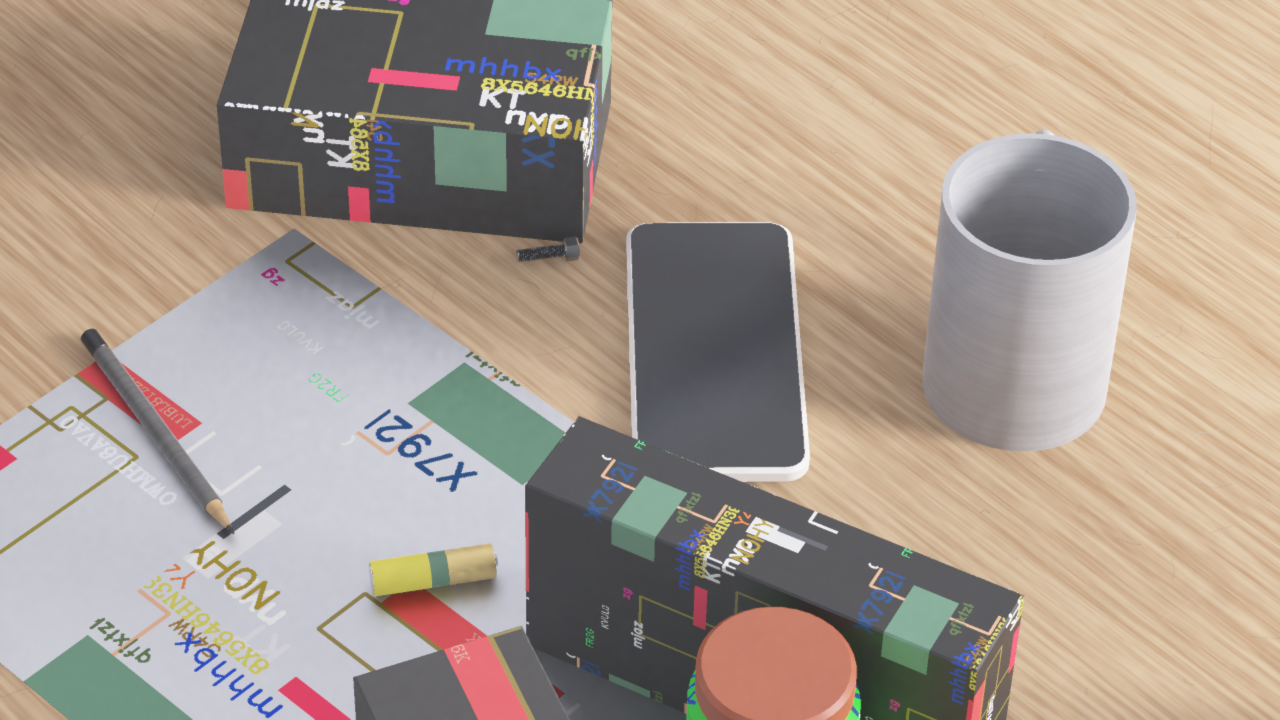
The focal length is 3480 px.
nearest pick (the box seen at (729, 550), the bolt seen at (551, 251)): box
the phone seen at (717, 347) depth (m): 1.49
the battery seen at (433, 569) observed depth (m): 1.39
